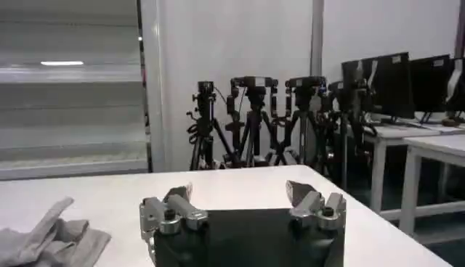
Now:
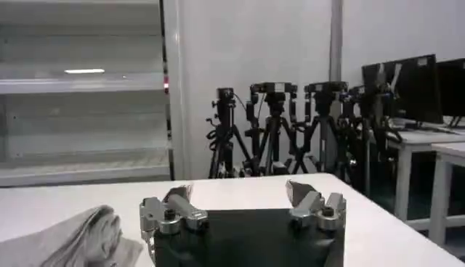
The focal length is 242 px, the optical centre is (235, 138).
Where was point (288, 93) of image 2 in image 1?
[268, 88]
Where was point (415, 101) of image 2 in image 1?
[390, 97]
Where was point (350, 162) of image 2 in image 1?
[328, 155]
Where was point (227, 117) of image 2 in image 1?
[208, 111]
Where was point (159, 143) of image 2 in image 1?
[137, 137]
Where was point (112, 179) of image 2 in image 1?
[89, 174]
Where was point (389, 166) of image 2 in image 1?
[364, 159]
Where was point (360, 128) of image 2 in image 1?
[338, 122]
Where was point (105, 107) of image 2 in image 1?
[81, 100]
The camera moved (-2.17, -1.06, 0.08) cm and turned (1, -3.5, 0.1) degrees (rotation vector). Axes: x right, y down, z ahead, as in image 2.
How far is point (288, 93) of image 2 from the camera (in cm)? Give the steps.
Match in image 1: (268, 88)
Lens distortion: small
Without the rotation = (268, 88) rotated by (-1, 3.5, -0.1) degrees = (283, 92)
Parallax in x = 283 - 288 = -5 px, too small to triangulate
Depth ≈ 135.0 cm
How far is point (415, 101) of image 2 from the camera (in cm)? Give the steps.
Match in image 1: (390, 97)
Lens distortion: small
Without the rotation = (390, 97) rotated by (-1, 3.5, -0.1) degrees = (411, 99)
Parallax in x = 411 - 415 = -4 px, too small to triangulate
Depth ≈ 135.2 cm
